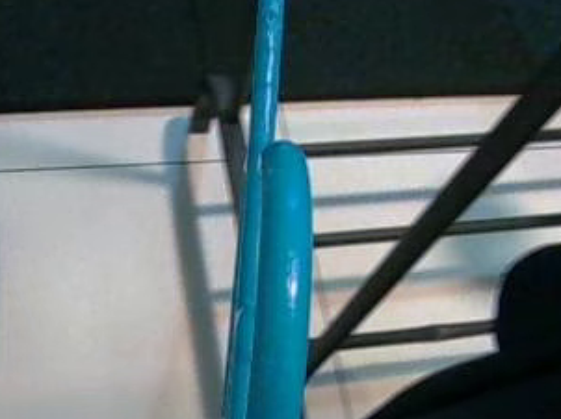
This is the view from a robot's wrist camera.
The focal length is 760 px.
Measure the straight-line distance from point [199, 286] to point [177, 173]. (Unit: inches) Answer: About 6 inches.
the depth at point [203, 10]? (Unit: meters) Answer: About 1.04 meters.
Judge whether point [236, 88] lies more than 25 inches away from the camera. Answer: Yes.
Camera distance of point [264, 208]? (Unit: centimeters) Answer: About 9 centimeters.
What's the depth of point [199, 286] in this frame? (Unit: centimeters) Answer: About 85 centimeters.
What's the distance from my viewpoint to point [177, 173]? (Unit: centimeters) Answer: About 91 centimeters.
